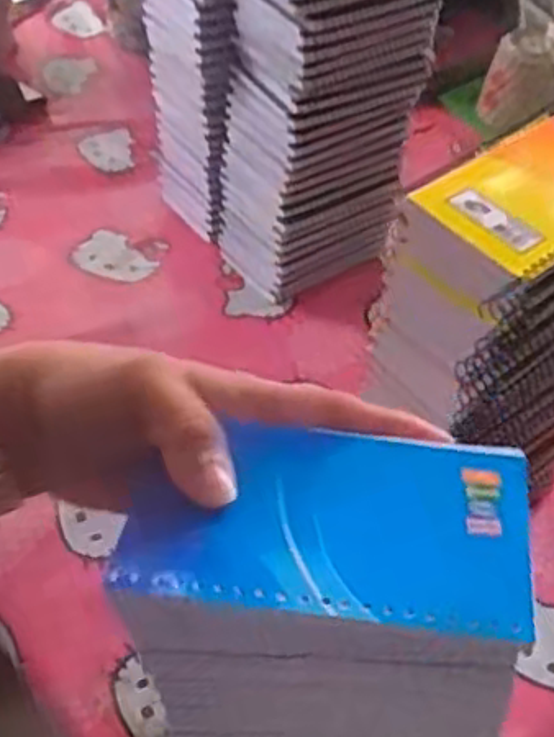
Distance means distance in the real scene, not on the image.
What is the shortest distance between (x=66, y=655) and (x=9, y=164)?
1.751 ft

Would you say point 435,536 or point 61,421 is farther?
point 61,421

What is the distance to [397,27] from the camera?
28.92 inches

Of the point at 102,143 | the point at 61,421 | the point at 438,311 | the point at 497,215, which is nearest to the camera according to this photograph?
the point at 61,421

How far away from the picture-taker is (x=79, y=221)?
3.005 ft

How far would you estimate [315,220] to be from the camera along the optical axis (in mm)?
824

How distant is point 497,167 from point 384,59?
0.812ft

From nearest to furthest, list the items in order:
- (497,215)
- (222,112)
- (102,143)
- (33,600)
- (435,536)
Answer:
1. (435,536)
2. (497,215)
3. (33,600)
4. (222,112)
5. (102,143)

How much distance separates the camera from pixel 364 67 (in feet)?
2.437

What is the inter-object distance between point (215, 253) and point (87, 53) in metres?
0.388

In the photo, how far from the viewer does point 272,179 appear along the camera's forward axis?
795 mm

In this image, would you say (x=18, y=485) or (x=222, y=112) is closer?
(x=18, y=485)

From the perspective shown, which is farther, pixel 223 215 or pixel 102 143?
pixel 102 143

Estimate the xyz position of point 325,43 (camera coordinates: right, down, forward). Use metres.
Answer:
(0.035, -0.229, 0.704)

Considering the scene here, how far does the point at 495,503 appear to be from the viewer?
0.318 metres

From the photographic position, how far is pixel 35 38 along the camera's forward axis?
1.173m

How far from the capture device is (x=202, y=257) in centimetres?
90.0

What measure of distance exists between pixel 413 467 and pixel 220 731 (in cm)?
13.4

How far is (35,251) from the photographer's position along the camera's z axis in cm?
89.7

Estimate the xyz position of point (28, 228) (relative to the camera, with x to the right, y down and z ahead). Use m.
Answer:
(-0.230, -0.128, 0.914)

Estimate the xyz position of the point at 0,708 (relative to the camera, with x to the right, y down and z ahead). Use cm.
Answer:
(-36.1, 44.5, 122.8)

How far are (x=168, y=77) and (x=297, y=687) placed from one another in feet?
2.039

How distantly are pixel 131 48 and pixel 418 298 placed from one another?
0.744 m
